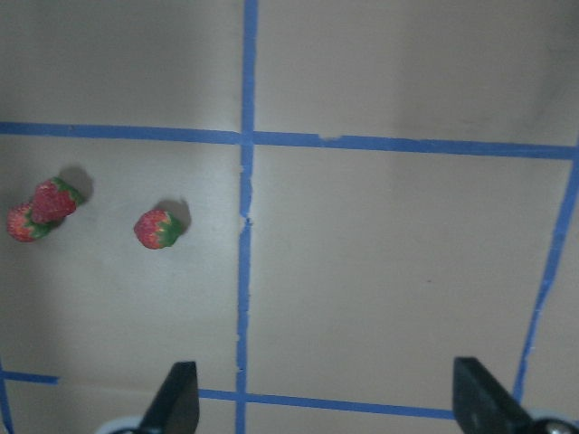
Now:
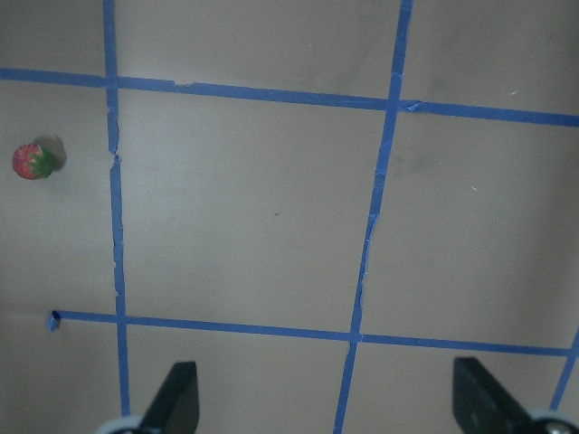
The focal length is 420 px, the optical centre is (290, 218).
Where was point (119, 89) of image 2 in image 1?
[256, 146]
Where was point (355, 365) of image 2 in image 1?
out of view
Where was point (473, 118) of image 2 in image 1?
out of view
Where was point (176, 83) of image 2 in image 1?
[321, 137]
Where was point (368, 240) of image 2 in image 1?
[538, 310]
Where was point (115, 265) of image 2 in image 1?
[238, 338]
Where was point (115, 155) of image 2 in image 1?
[246, 219]
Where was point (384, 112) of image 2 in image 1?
[569, 162]
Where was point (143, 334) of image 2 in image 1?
[265, 413]
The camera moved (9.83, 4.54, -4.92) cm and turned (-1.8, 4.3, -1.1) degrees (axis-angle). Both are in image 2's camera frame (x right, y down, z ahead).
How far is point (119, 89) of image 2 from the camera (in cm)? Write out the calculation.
Match in image 1: (256, 146)
Lens distortion: small
Without the rotation = (256, 146) rotated by (1.8, -4.3, 1.1) degrees = (225, 131)
Parallax in x = 225 - 119 = 106 px
Pixels from centre = 225 - 290 = -65 px
Depth = (focal length × move right - pixels from centre × move ahead) / parallax = (420 × 9.83 - (-65) × (-4.92)) / 106 = (4128.6 - 319.8) / 106 = 3808.8 / 106 = 35.9 cm
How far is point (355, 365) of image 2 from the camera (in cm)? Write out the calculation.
Match in image 1: out of view, so can't triangulate
Depth ≈ 45.0 cm
